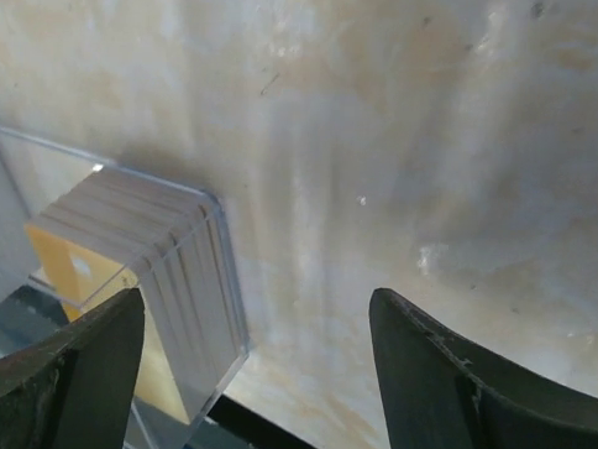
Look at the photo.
Operator: please estimate depth for pixel (571, 165)
Robot: 11.9 centimetres.
Operator: does pixel (541, 318) exceed 23 centimetres in distance from the camera
True or false?
Robot: False.
Operator: Give me the range from the camera to pixel (362, 25).
Robot: 12.4 centimetres.
